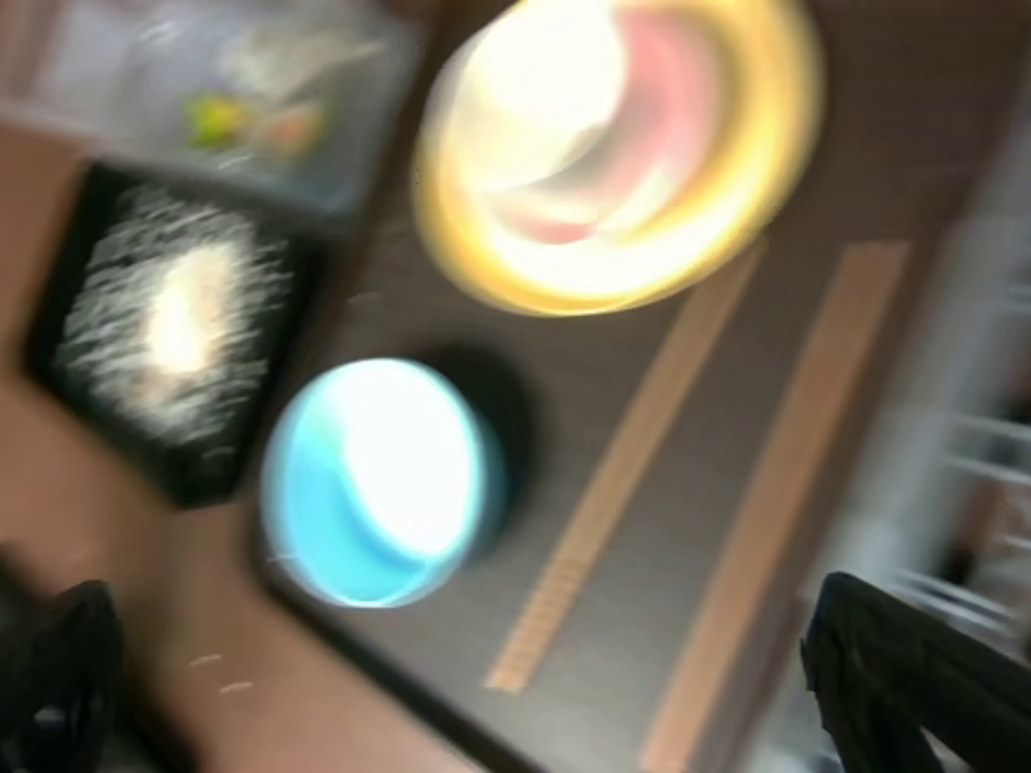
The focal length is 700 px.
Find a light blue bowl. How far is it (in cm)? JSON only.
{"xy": [376, 464], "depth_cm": 39.4}
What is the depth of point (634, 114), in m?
0.30
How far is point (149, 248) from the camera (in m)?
0.54
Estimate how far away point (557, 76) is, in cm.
27.5
